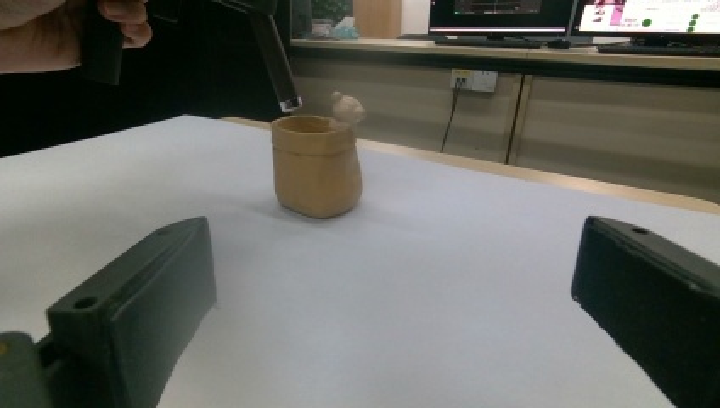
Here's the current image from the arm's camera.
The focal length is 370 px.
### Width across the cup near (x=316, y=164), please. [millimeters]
77 millimeters

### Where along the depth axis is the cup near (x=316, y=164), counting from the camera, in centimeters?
31.4 centimeters

